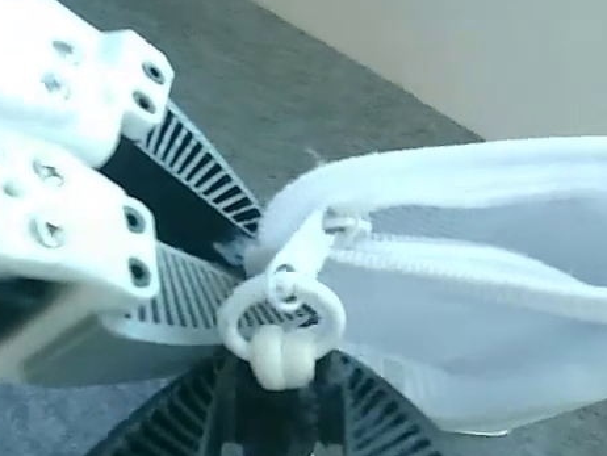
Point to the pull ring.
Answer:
(281, 308)

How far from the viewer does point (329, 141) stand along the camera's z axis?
458 mm

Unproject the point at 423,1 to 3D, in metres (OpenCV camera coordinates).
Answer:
(0.105, -0.197, 0.526)

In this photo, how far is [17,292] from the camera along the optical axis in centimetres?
8.9

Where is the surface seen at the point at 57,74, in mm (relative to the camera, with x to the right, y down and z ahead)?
(-41, -25, 100)

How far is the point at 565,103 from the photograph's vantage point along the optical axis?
18.30 inches

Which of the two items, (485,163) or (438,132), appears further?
(438,132)

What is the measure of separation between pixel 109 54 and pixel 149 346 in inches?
2.22

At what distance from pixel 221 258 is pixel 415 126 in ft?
1.24

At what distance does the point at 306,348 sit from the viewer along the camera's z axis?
105 millimetres

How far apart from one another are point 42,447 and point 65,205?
7.97 inches

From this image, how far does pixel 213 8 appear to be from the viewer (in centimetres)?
60.6

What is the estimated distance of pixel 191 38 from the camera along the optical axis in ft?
1.79

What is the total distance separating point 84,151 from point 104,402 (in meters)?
0.20

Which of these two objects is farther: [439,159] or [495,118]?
[495,118]

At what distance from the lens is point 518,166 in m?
0.12

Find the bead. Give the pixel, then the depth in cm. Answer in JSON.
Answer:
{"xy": [277, 359], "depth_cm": 10.5}

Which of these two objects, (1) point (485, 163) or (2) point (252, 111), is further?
(2) point (252, 111)

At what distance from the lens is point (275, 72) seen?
525 mm
